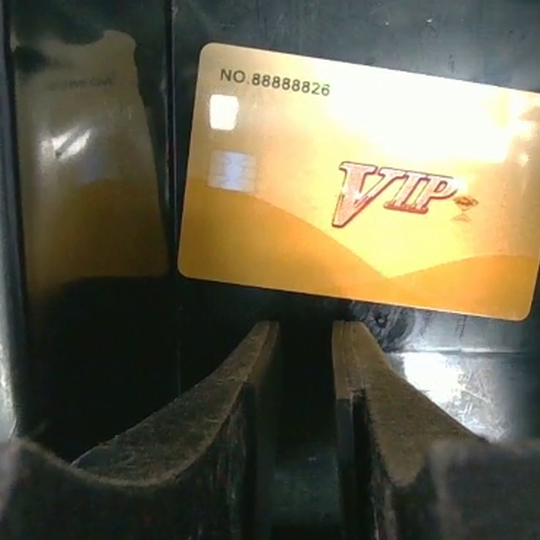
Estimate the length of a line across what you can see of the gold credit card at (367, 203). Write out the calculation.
True size: about 5.4 cm
Endpoints: (354, 299), (387, 70)
Apparent size = sqrt((387 - 354)^2 + (299 - 70)^2) = 231 px
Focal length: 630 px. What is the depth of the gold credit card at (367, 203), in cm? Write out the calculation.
Depth = focal length * true size / apparent size = 630 * 5.4 / 231 = 14.7 cm
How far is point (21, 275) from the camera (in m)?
0.09
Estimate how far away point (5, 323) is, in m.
0.09
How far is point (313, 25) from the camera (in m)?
0.14
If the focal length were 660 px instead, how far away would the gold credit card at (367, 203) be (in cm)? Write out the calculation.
Depth = focal length * true size / apparent size = 660 * 5.4 / 231 = 15.4 cm
